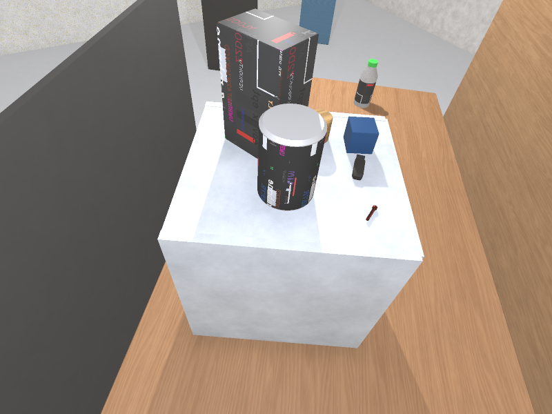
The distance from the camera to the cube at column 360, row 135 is 18.6 inches.
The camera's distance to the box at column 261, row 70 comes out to 14.7 inches.
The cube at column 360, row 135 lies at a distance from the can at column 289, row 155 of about 6.8 inches.
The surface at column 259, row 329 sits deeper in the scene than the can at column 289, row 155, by 8.9 inches.
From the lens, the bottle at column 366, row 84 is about 42.0 inches away.
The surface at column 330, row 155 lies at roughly 19.3 inches from the camera.
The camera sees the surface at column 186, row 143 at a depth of 56.3 inches.
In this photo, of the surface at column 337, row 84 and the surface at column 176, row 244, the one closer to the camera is the surface at column 176, row 244.
